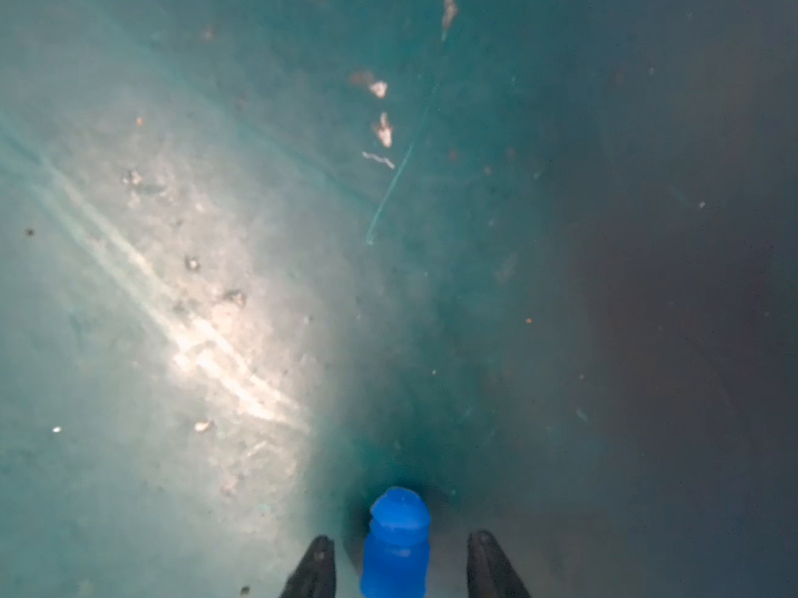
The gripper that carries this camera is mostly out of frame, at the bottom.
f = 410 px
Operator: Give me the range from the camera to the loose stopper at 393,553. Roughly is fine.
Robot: approximately 0.09 metres
